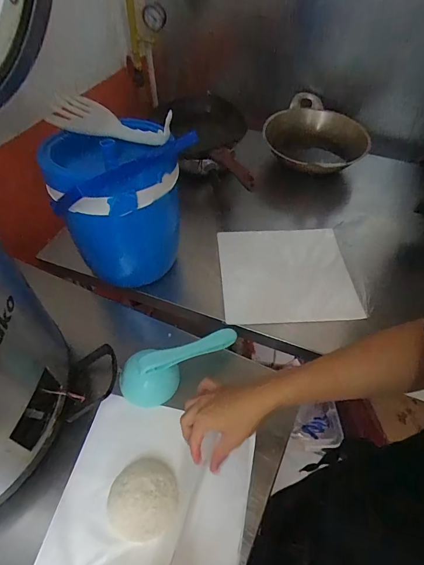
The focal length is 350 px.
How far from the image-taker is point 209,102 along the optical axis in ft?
4.106

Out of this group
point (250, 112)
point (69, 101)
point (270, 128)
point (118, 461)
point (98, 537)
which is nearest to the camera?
point (98, 537)

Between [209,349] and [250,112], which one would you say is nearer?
[209,349]

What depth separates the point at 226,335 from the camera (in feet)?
1.983

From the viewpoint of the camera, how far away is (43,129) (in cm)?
66.4

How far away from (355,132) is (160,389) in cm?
95.6

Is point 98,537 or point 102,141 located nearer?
point 98,537

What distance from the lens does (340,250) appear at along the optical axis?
2.589 feet

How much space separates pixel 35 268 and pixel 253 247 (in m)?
0.475

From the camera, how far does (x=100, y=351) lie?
0.621 m

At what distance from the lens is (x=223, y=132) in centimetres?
145.3

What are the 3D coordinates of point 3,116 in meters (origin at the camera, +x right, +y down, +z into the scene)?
(-0.539, -0.430, 0.917)

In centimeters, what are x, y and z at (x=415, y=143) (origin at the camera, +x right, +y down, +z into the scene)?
(63.2, -43.0, 110.1)

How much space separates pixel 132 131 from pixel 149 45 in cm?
79.0

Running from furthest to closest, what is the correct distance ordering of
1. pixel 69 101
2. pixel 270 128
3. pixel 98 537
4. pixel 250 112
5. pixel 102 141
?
pixel 250 112 > pixel 270 128 > pixel 69 101 > pixel 102 141 > pixel 98 537

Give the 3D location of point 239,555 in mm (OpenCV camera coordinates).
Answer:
(36, 350, 454)

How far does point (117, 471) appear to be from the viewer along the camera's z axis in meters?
0.516

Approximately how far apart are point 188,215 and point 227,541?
2.178 feet

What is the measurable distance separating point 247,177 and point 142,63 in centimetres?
79.7

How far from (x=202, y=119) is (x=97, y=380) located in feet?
3.746

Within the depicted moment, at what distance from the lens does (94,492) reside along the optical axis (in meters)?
0.498

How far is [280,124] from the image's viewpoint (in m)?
1.025

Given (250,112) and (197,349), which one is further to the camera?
(250,112)
